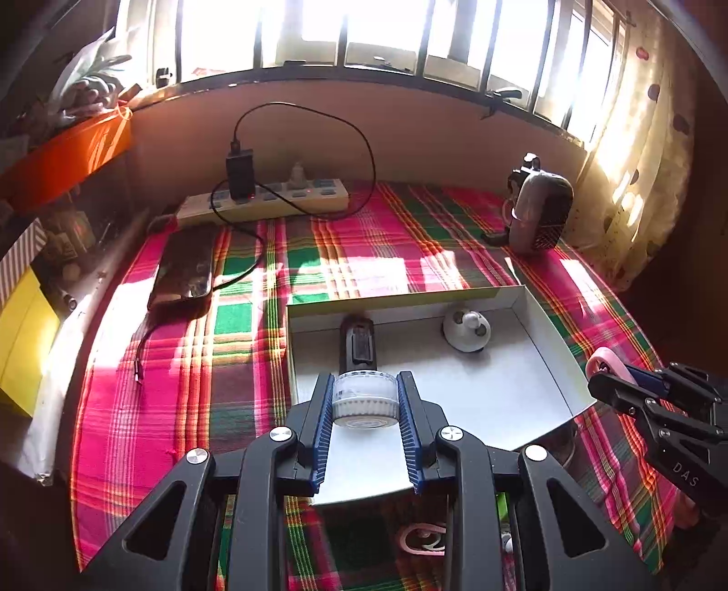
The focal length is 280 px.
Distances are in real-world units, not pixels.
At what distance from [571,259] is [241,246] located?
543 mm

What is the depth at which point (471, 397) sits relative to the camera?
211mm

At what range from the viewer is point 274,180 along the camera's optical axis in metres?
0.447

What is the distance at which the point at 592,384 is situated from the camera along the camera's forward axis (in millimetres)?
131

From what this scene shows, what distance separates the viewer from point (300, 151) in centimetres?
42.4

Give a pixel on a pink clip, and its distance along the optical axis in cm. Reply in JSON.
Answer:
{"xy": [420, 538], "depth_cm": 12.6}

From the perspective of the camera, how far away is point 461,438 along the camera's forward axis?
75 millimetres

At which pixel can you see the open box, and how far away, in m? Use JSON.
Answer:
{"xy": [552, 358], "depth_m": 0.229}

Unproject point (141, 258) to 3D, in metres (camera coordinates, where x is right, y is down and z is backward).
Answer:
(-0.304, -0.068, -0.289)

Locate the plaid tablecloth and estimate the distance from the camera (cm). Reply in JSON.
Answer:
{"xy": [191, 363], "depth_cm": 20.3}

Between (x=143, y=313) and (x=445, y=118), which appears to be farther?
(x=445, y=118)

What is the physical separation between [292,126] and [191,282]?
1.040 feet

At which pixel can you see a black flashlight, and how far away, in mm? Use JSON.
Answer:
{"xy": [357, 348], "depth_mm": 206}

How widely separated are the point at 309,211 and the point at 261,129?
0.609 feet

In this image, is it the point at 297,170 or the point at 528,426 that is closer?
the point at 528,426

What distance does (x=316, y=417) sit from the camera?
8.7 cm

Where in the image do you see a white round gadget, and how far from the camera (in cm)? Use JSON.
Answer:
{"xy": [466, 330], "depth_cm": 23.4}

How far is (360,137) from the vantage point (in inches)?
16.96

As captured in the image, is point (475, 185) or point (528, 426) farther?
point (475, 185)

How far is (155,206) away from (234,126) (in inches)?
8.39

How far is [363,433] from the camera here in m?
0.184

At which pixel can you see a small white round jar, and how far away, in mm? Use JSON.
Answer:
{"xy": [362, 399], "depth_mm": 102}

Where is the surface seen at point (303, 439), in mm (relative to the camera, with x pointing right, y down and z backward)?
(-18, 39, -76)
